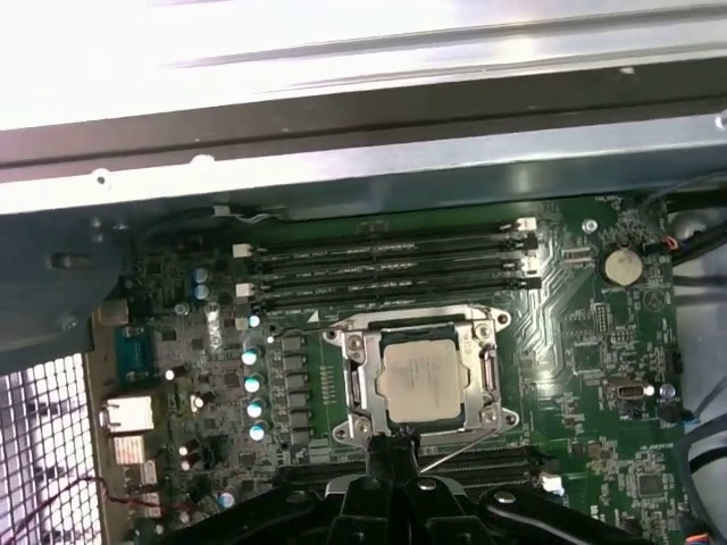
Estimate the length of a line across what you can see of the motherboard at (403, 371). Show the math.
Real size ≈ 30.6 cm
Edges: (118, 374), (681, 369)
Apparent size = √((681 − 118)² + (374 − 369)²) = 563 px
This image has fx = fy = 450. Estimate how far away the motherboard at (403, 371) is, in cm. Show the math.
Distance = focal length × real size / apparent size = 450 × 30.6 / 563 = 24.5 cm
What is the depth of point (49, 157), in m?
0.099
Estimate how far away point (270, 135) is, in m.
0.098
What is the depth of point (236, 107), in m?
0.098
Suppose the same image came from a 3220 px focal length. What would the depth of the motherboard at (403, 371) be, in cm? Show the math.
Distance = focal length × real size / apparent size = 3220 × 30.6 / 563 = 175.0 cm
